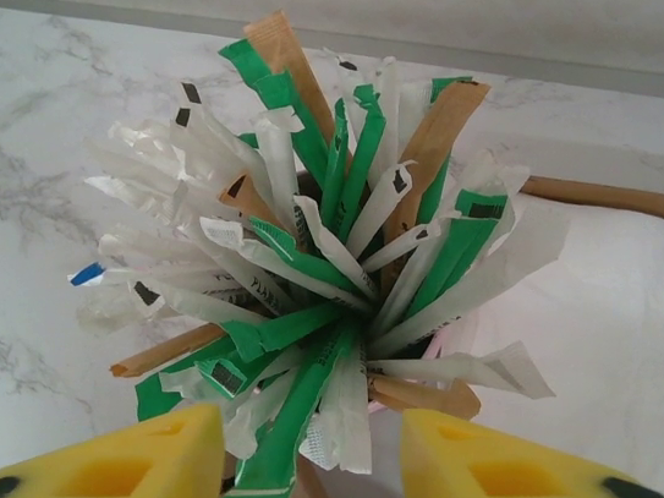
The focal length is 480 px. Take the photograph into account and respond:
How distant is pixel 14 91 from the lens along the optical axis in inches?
18.91

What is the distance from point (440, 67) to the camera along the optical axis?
404 mm

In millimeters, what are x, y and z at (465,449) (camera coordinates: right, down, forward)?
(20, 30, 73)

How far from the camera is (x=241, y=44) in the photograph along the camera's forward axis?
0.163 meters

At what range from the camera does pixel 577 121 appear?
36.8cm

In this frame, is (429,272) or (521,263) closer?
(521,263)

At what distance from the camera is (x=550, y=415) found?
269 millimetres

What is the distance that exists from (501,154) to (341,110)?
9.91 inches

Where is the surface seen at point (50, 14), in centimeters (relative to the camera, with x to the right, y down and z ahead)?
(-30.9, -25.8, 50.9)

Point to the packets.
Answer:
(322, 252)

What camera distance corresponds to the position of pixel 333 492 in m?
0.313

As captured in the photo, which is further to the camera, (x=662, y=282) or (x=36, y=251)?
(x=36, y=251)

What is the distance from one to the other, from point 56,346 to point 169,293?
1.015 ft

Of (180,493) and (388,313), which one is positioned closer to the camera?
(180,493)

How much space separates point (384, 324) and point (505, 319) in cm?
13.8

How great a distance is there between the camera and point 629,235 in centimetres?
29.1

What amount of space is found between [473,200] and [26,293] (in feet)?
1.331

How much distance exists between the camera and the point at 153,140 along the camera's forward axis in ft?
0.514
